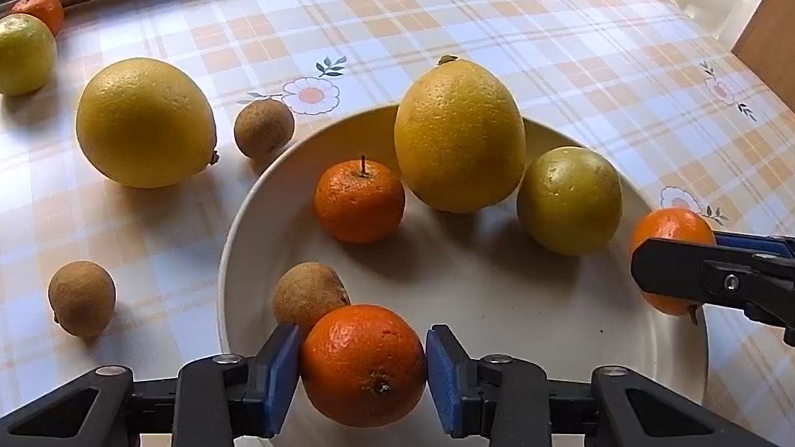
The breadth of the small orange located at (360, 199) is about 0.035 m.
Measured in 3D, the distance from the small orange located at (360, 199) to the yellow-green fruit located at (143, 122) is 0.090 m.
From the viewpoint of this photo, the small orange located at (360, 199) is 0.204 m away.
